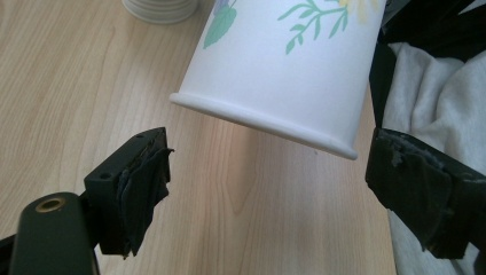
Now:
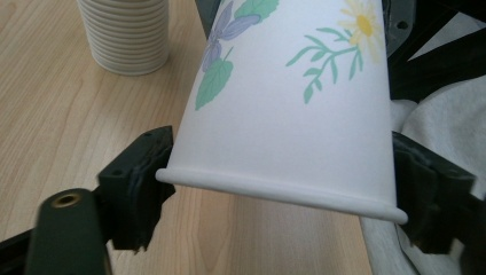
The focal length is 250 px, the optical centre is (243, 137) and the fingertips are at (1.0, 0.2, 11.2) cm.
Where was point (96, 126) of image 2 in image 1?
[130, 75]
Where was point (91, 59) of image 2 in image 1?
[121, 5]
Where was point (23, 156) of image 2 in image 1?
[67, 101]
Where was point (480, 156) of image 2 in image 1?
out of view
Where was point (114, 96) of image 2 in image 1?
[145, 45]
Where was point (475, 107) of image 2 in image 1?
out of view
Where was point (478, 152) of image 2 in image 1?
out of view
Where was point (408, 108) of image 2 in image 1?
[452, 67]
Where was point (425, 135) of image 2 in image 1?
[469, 97]
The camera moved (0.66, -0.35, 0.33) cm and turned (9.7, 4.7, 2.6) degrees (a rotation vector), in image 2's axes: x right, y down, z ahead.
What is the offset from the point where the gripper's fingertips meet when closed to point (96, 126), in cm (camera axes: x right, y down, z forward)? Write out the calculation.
In image 1: (130, 75)
Lens distortion: small
Without the rotation = (130, 75) rotated by (-9.7, -4.7, -2.6) degrees = (106, 123)
Shift in x = 106 - 96 = 10 px
Pixels from centre = 106 - 243 = -137 px
Depth = (focal length × move right - pixels from centre × move ahead) / shift = (250 × 0.66 - (-137) × 0.33) / 10 = (165 - (-45.21)) / 10 = 210.21 / 10 = 21.0 cm
Right of the camera = (x - centre x) × depth / focal length = (96 - 243) × 21.0 / 250 = -12.3 cm
Down from the camera = (y - centre y) × depth / focal length = (126 - 137) × 21.0 / 250 = -0.9 cm
From the fingertips = (right, down, depth) - fingertips = (-12.3, -0.9, 21.0) - (1.0, 0.2, 11.2) = (-13.3, -1.1, 9.8) cm
Between the fingers? no
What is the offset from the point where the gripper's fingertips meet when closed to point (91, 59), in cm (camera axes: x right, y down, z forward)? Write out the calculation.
In image 1: (121, 5)
Lens distortion: small
Without the rotation = (121, 5) rotated by (-9.7, -4.7, -2.6) degrees = (99, 57)
Shift in x = 99 - 91 = 8 px, too small to triangulate
Estimated depth ≈ 23.9 cm
Right of the camera ≈ -14.7 cm
Down from the camera ≈ -7.6 cm
From the fingertips = (right, down, depth) - fingertips = (-14.7, -7.6, 23.9) - (1.0, 0.2, 11.2) = (-15.7, -7.8, 12.7) cm
Between the fingers? no
